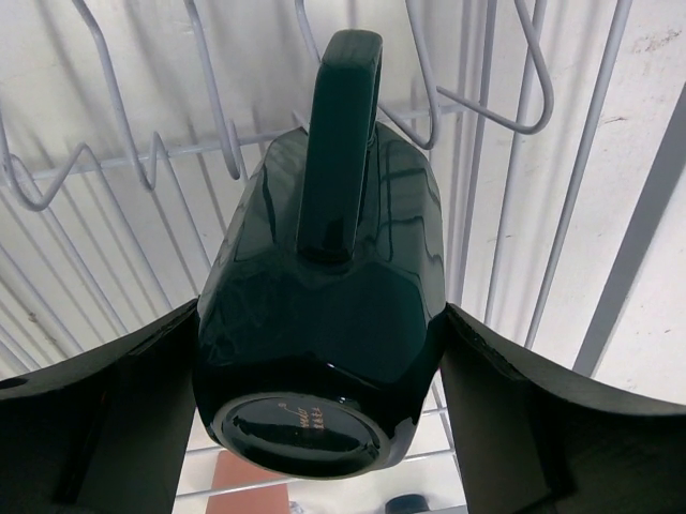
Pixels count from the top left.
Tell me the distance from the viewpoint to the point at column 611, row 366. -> 37.6 centimetres
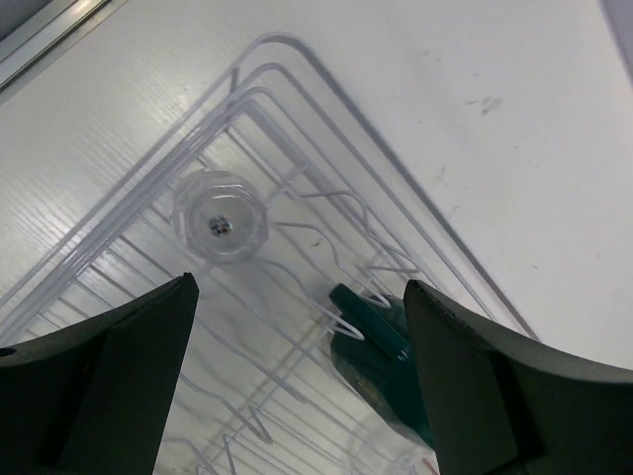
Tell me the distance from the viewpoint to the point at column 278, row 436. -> 35.2 centimetres
